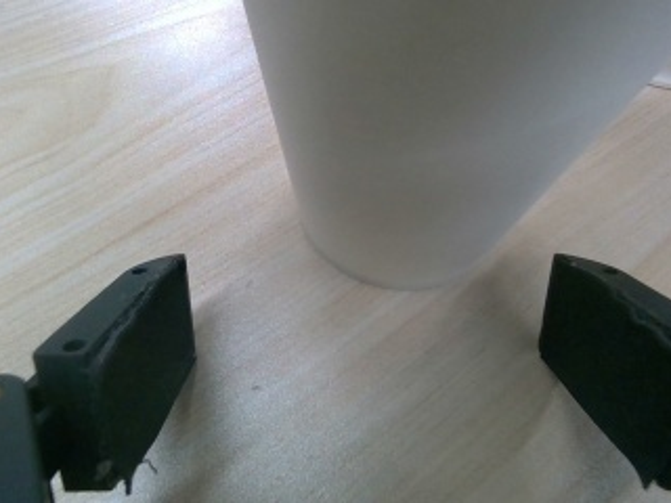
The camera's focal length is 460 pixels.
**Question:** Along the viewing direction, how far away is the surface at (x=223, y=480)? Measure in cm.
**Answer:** It's 10.7cm away.

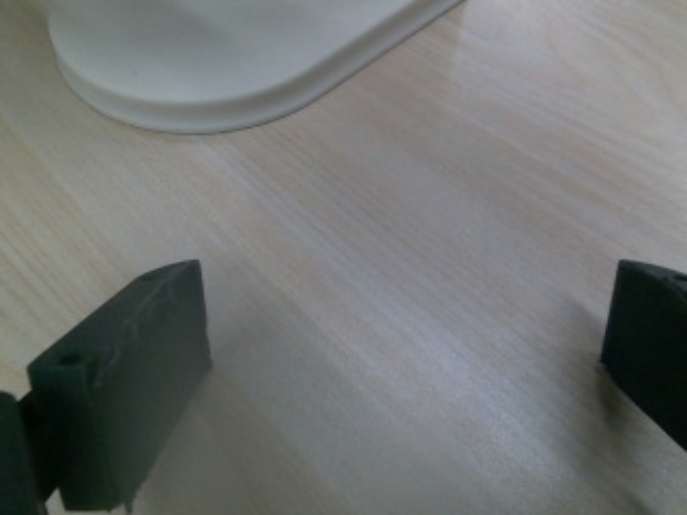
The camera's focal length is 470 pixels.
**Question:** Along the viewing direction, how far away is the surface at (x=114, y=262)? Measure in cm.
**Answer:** It's 11.6cm away.

